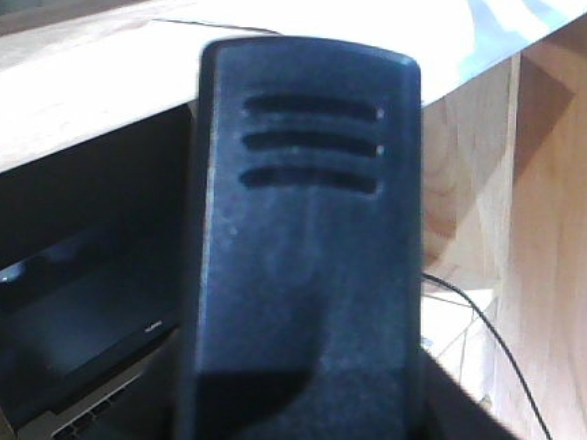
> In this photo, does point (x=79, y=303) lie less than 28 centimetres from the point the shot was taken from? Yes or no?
no
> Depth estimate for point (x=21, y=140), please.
approximately 30.3 centimetres
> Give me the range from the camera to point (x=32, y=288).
approximately 60.7 centimetres
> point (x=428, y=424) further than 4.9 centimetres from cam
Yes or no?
yes
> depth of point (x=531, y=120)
approximately 78.0 centimetres
